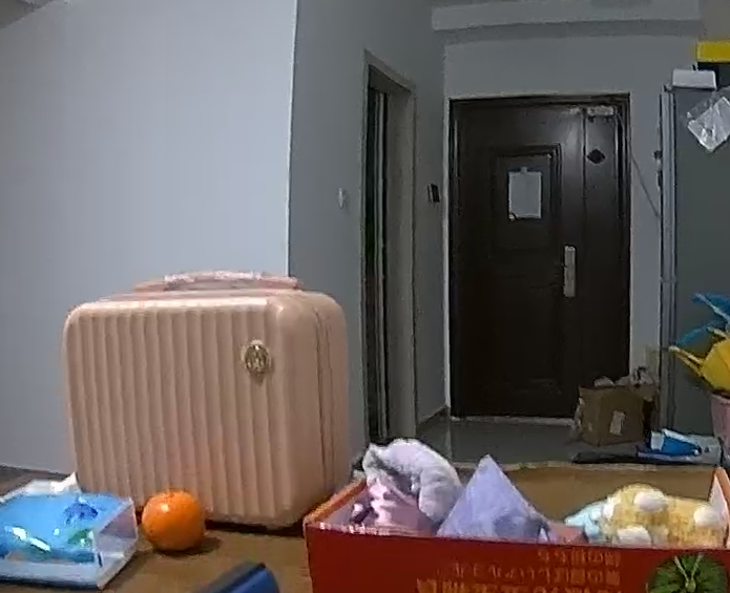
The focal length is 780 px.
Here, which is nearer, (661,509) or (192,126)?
(661,509)

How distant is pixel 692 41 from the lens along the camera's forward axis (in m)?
4.500

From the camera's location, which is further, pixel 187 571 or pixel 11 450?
pixel 11 450

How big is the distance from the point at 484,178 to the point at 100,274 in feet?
8.664

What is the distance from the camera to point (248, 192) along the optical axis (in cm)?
313.7

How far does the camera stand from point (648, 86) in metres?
4.635

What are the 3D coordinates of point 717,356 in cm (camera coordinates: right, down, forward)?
(125.8, 20.2, 260.0)

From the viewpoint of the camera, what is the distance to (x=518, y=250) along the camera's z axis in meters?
4.974

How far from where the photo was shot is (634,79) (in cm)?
465.9

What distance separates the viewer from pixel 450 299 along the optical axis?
16.933ft

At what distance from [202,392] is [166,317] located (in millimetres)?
84

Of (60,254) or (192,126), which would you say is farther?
(60,254)

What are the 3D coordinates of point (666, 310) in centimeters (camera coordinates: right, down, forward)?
(122.8, 4.4, 304.5)

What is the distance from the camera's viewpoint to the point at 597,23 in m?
4.526

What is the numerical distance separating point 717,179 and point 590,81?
2052 millimetres

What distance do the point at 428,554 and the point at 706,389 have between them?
2.669 meters

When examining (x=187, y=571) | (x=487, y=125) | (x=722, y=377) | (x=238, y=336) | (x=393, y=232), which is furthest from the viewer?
(x=487, y=125)

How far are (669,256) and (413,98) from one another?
2.015 metres

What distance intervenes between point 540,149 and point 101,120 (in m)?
2.780

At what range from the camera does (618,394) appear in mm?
4234

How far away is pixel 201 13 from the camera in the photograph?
10.520 ft

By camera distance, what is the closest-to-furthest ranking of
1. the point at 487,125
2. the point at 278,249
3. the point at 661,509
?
1. the point at 661,509
2. the point at 278,249
3. the point at 487,125

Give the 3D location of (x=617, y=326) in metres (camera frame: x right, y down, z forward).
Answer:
(1.582, 0.182, 4.758)
